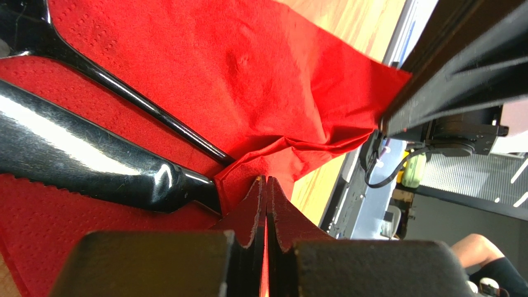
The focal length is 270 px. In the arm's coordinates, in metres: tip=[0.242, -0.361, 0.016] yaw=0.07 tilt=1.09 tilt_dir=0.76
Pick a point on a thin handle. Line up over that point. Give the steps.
Thin handle: at (158, 114)
Where the gripper would land: (254, 181)
Gap right in the picture ≈ -0.060 m
Gap up in the picture ≈ 0.045 m
Picture right, in the arm's axes = (cos(yaw), sin(yaw)) = (cos(0.07), sin(0.07)) = (0.998, 0.070)
Picture up, in the arm's axes = (-sin(yaw), cos(yaw)) = (-0.070, 0.998)
Move = gap right · picture right + gap up · picture up = -0.060 · (0.998, 0.070) + 0.045 · (-0.070, 0.998) = (-0.063, 0.041) m
Target = tip + move = (0.242, -0.361) + (-0.063, 0.041) = (0.179, -0.320) m
Distance to move = √((-0.063)² + 0.041²) = 0.075 m
Lined up already (within 0.02 m)? 0.075 ≥ 0.02, so no
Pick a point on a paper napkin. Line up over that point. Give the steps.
Paper napkin: at (204, 62)
Where the gripper would land: (254, 181)
Gap right in the picture ≈ -0.036 m
Gap up in the picture ≈ 0.064 m
Picture right, in the arm's axes = (cos(yaw), sin(yaw)) = (cos(0.07), sin(0.07)) = (0.998, 0.070)
Picture up, in the arm's axes = (-sin(yaw), cos(yaw)) = (-0.070, 0.998)
Move = gap right · picture right + gap up · picture up = -0.036 · (0.998, 0.070) + 0.064 · (-0.070, 0.998) = (-0.040, 0.061) m
Target = tip + move = (0.242, -0.361) + (-0.040, 0.061) = (0.202, -0.300) m
Distance to move = √((-0.040)² + 0.061²) = 0.073 m
Lined up already (within 0.02 m)? 0.073 ≥ 0.02, so no
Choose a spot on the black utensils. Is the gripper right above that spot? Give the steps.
Black utensils: at (86, 158)
Where the gripper would land: (254, 181)
Gap right in the picture ≈ -0.085 m
Gap up in the picture ≈ 0.036 m
Picture right, in the arm's axes = (cos(yaw), sin(yaw)) = (cos(0.07), sin(0.07)) = (0.998, 0.070)
Picture up, in the arm's axes = (-sin(yaw), cos(yaw)) = (-0.070, 0.998)
Move = gap right · picture right + gap up · picture up = -0.085 · (0.998, 0.070) + 0.036 · (-0.070, 0.998) = (-0.087, 0.030) m
Target = tip + move = (0.242, -0.361) + (-0.087, 0.030) = (0.155, -0.331) m
Distance to move = √((-0.087)² + 0.030²) = 0.092 m
Lined up (within 0.02 m)? 0.092 ≥ 0.02, so no
